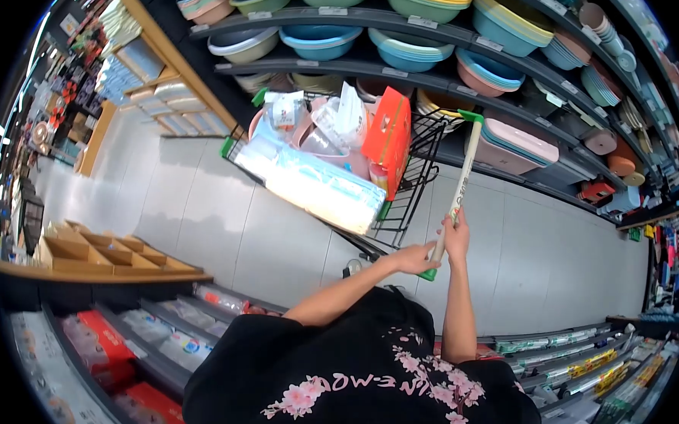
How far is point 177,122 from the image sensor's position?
4.804ft

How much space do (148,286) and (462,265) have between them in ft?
4.776

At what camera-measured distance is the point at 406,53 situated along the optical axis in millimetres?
733

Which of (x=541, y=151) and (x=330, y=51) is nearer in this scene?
(x=330, y=51)

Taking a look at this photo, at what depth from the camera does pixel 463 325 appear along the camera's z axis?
0.397 m

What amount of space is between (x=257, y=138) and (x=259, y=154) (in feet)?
0.330

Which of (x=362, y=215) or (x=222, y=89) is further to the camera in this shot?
(x=222, y=89)

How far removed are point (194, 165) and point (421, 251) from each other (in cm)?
184.3

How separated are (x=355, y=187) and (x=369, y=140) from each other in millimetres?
135

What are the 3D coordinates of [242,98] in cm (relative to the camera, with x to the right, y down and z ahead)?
(-61.7, -71.3, 127.6)

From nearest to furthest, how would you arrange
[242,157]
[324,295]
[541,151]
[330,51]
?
[324,295] → [242,157] → [330,51] → [541,151]

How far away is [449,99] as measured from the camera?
102.2 centimetres

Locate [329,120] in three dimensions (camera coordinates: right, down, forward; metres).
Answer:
(-0.033, -0.287, 0.702)

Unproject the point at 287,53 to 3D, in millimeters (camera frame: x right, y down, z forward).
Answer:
(-262, -767, 932)

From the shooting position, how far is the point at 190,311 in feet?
3.084

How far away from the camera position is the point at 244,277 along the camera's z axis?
4.591 feet

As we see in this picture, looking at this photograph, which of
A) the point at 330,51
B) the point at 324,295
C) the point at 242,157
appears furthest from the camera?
the point at 330,51

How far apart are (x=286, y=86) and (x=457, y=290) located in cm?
133.7

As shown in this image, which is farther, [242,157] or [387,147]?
[242,157]

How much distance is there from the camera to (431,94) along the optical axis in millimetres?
1044

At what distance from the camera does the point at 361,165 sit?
0.663 metres

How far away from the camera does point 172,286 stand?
3.681ft

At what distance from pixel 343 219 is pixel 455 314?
1.175ft
